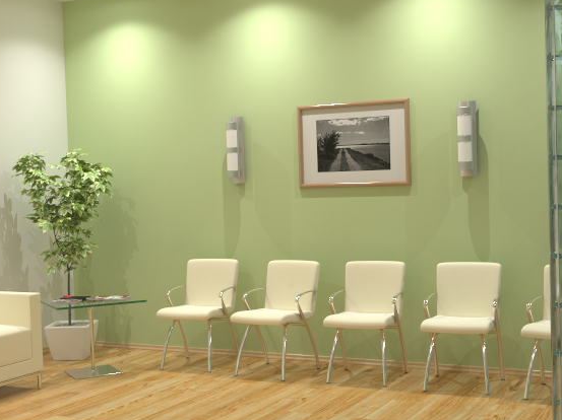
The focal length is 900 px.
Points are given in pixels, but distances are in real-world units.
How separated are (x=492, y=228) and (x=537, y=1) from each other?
1736 millimetres

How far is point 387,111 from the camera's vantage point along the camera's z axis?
728 cm

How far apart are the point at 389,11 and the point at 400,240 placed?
1848 mm

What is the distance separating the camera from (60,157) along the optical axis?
8.74m

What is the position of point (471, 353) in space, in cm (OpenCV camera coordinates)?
(149, 113, 704)

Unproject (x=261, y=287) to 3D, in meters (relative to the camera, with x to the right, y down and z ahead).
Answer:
(-0.17, 0.68, 7.89)

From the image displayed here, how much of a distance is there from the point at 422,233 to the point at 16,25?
4132 millimetres

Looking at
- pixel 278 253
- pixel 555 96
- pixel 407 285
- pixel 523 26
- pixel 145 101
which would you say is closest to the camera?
pixel 555 96

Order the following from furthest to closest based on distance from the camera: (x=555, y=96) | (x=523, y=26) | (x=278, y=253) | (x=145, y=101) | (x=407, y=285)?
1. (x=145, y=101)
2. (x=278, y=253)
3. (x=407, y=285)
4. (x=523, y=26)
5. (x=555, y=96)

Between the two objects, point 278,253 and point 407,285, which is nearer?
point 407,285

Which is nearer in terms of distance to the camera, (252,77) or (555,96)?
(555,96)

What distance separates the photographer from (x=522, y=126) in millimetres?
6781

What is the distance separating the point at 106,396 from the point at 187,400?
655 millimetres

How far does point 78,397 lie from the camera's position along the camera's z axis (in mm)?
6638

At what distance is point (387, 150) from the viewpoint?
7288 millimetres

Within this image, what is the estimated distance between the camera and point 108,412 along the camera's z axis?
242 inches

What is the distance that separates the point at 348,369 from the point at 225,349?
1.32m

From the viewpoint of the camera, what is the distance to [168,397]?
21.5 ft

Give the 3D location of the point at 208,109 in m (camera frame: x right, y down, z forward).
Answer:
(-0.64, -0.90, 8.07)

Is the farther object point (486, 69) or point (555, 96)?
point (486, 69)

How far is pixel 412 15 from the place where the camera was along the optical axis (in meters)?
7.15

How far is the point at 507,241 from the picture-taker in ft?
22.5

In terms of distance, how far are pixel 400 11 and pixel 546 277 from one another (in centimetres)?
239
